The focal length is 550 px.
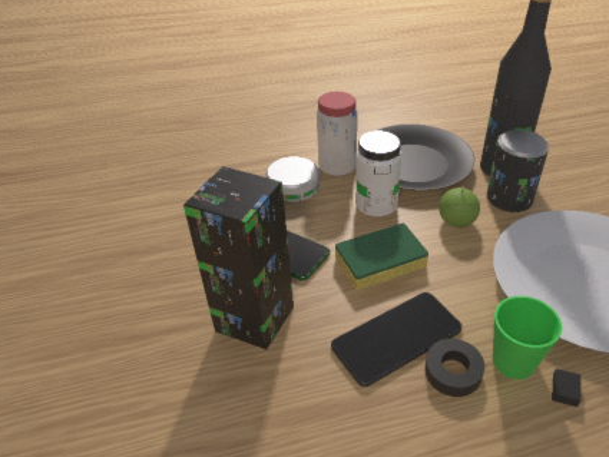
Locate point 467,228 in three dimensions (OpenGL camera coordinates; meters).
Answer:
(0.247, 0.000, -0.806)

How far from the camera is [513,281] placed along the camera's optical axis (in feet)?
2.30

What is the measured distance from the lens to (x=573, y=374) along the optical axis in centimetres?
59.1

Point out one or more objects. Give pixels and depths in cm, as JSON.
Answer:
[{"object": "can", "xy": [516, 171], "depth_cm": 77.5}, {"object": "block", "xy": [566, 387], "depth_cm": 57.9}, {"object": "box", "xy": [242, 254], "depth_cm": 56.2}, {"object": "bottle", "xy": [520, 76], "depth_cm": 77.4}]

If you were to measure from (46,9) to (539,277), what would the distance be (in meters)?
1.47

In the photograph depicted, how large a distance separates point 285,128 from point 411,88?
11.97 inches

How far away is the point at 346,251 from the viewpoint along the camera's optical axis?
0.74m

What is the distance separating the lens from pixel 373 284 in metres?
0.73

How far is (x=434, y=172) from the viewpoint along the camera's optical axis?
91.0 cm

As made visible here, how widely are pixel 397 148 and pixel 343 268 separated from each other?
0.19m

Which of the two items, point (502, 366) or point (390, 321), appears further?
point (390, 321)

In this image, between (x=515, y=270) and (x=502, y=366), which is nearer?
(x=502, y=366)

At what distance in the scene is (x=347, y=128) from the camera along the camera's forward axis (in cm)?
85.8

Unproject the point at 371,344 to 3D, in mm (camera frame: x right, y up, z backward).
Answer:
(81, -139, -647)

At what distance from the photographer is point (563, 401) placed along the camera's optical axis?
0.58m

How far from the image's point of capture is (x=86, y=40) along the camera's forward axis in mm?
1385

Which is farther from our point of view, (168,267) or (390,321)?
(168,267)

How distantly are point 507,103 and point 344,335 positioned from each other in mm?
439
